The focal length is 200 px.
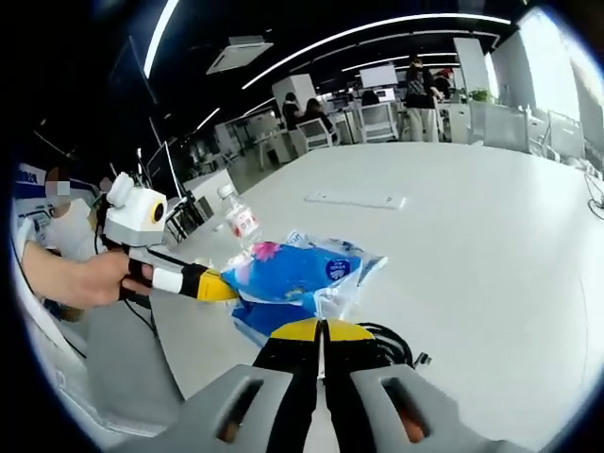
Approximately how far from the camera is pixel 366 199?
50.2cm

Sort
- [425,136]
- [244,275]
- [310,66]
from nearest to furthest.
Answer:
[244,275]
[425,136]
[310,66]

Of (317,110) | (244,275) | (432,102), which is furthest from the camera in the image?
(317,110)

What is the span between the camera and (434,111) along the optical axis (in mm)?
1865

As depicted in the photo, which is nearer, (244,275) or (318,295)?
(318,295)

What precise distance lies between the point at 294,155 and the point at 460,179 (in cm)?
400.1

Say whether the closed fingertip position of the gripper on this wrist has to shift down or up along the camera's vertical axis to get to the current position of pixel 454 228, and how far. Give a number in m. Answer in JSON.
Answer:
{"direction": "up", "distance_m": 0.061}

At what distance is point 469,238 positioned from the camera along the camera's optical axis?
28.7 cm

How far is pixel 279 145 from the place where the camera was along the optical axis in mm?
4099

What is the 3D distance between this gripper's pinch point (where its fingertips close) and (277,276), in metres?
0.07

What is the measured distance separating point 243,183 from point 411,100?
11.499ft

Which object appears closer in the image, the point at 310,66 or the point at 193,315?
the point at 193,315

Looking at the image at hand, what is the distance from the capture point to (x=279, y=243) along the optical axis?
46.2cm

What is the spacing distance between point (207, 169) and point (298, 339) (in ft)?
18.14

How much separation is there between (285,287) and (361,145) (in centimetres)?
99.3

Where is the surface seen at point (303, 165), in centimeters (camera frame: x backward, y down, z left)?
(-95.3, -32.8, 6.9)

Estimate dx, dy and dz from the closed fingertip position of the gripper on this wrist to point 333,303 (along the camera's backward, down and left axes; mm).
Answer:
(-13, -2, -1)

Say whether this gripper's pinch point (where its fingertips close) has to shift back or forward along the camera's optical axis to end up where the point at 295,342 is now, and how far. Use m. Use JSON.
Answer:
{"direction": "back", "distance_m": 0.047}

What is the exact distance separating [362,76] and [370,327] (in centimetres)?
355.1

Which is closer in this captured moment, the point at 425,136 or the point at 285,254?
the point at 285,254

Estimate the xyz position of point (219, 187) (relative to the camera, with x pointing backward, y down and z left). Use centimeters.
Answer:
(-199.8, -49.4, 109.3)

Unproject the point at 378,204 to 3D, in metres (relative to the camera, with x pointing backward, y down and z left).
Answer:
(-0.467, -0.066, -0.150)

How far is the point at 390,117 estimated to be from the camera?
7.264 ft

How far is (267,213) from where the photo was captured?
618 millimetres

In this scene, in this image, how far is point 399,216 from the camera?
40.4cm

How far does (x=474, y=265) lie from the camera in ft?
0.80

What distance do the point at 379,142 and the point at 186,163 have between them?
4515 millimetres
